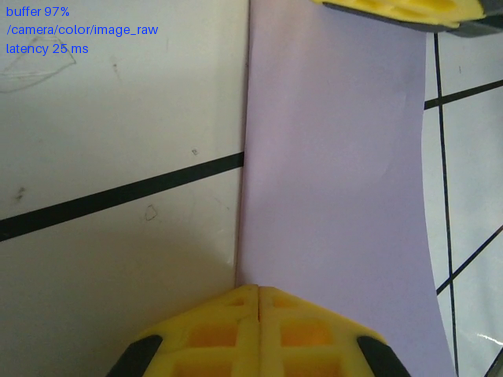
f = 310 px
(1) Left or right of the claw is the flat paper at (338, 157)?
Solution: right
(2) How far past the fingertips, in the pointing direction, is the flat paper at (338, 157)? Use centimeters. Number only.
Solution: 3.8
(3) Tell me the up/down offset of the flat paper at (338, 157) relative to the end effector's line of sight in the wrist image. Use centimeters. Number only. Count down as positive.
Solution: -3.3
